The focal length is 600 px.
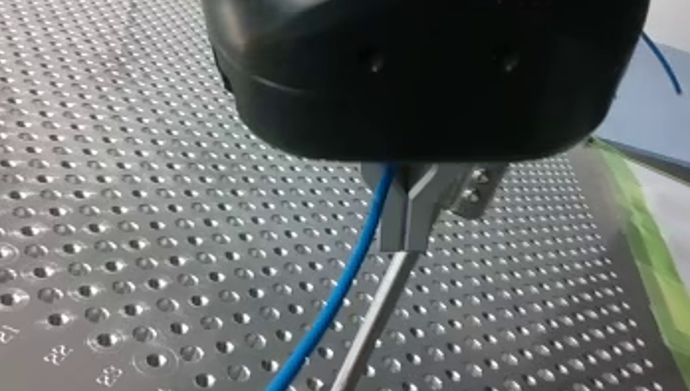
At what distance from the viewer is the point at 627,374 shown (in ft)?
1.094

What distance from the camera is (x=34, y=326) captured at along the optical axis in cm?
22.6

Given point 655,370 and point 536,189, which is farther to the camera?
point 536,189

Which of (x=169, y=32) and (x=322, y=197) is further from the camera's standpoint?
(x=169, y=32)

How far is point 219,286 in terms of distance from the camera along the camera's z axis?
0.916 ft

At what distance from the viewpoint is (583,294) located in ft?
1.309

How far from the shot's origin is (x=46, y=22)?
1.574ft

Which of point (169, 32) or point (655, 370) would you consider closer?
point (655, 370)

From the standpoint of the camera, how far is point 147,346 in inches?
9.27

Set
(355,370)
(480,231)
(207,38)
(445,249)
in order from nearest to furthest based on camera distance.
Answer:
1. (355,370)
2. (445,249)
3. (480,231)
4. (207,38)

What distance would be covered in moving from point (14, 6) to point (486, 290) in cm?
42.2

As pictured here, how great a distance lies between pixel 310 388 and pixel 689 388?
234mm

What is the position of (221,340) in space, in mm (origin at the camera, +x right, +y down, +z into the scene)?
(-51, 60, 251)

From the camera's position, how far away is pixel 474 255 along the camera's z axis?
1.288 feet

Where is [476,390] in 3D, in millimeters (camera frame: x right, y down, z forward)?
(61, 90, 278)

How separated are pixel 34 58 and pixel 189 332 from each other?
27.0 cm

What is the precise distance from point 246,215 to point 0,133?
13.6 centimetres

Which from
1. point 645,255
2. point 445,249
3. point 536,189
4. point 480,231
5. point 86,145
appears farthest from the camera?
point 536,189

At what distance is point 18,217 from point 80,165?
56 mm

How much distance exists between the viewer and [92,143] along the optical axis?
349 millimetres

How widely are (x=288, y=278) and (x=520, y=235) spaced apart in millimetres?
214

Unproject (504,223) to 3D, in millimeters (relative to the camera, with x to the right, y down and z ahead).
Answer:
(121, 21, 454)

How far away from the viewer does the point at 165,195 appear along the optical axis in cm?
33.3
